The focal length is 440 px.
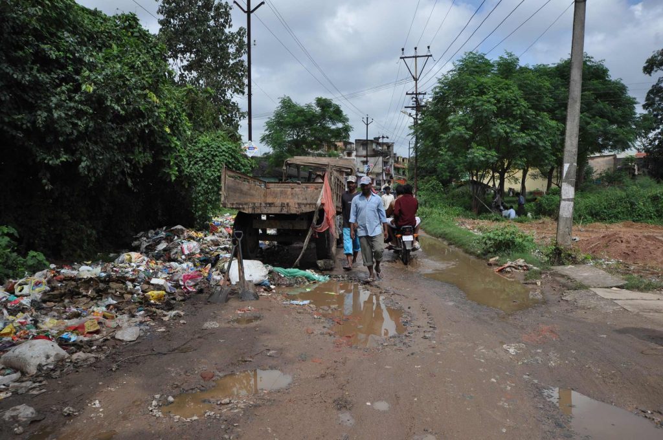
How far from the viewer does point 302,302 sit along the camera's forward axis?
21.0 ft

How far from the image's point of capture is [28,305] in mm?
5625

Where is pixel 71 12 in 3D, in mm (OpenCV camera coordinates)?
(-4344, -3467, 7359)

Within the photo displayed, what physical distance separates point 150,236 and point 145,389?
7.62 meters

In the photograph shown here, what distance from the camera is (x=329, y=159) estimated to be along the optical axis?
37.2 feet

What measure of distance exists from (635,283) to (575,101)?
3.70 m

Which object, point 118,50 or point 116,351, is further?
point 118,50

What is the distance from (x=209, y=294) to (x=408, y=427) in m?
4.36

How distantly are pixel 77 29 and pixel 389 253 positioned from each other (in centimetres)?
814

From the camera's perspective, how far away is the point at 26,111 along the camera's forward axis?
665 centimetres

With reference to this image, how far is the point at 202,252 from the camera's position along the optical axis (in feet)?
31.4

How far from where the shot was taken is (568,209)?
8.62 metres

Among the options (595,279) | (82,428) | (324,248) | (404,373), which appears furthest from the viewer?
(324,248)

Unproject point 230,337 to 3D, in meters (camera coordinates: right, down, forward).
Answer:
(-1.09, 1.28, 4.79)

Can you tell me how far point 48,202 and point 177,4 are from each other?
15.5 meters

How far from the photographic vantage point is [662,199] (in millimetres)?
19453

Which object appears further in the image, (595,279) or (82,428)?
(595,279)

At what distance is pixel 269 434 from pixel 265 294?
3.94 m

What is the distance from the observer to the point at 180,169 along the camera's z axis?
1030cm

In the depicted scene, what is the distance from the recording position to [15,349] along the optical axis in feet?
13.1

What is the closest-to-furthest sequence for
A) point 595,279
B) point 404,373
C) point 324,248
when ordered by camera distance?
point 404,373 → point 595,279 → point 324,248

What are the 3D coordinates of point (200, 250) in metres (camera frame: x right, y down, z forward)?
(-2.88, 0.66, 9.68)

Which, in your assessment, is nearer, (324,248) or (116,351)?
(116,351)
